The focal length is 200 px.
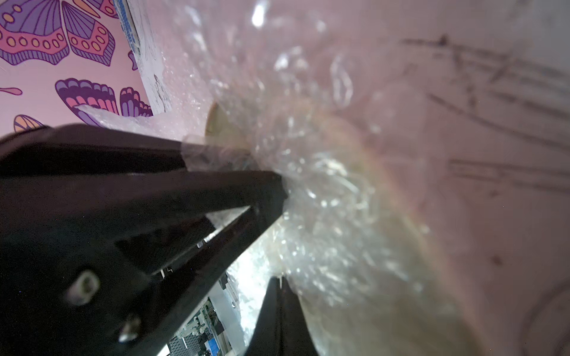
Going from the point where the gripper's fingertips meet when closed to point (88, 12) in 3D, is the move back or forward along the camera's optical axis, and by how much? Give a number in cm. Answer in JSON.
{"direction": "forward", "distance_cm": 30.1}

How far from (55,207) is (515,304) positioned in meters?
0.10

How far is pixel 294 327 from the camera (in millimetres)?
65

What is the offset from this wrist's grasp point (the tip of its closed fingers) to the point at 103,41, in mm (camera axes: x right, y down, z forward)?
(-377, -316, 330)

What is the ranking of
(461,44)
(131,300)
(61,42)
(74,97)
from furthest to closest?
(74,97) > (61,42) > (131,300) > (461,44)

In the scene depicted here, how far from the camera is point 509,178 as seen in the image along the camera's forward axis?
37 millimetres

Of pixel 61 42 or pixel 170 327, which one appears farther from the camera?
pixel 61 42

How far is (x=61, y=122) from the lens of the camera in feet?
1.43

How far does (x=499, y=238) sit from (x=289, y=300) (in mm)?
64

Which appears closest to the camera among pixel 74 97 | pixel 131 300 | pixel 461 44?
pixel 461 44

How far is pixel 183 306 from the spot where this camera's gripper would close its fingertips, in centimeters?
4.4

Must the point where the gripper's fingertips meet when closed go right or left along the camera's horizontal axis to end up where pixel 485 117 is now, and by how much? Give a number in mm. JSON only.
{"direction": "right", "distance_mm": 37}

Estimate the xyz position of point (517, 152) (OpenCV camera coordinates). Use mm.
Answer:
(41, -4, 35)

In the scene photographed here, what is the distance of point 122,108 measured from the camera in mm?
491

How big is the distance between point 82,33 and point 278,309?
0.60 m

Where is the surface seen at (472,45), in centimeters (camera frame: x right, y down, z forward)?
(3.4, -2.1, 3.5)

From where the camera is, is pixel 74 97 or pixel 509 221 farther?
pixel 74 97

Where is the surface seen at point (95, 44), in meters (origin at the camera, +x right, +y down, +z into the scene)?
(-0.389, -0.255, 0.420)

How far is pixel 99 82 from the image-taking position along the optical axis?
0.45 metres

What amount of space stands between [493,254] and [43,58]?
649 mm

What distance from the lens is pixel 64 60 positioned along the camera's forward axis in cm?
40.2

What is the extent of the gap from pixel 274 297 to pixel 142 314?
45 millimetres

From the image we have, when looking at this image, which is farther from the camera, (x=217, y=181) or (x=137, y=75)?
(x=137, y=75)

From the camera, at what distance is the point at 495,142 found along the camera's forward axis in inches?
1.44

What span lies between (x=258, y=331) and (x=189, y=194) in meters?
0.05

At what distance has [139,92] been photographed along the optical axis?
498 mm

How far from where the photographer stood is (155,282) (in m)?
0.07
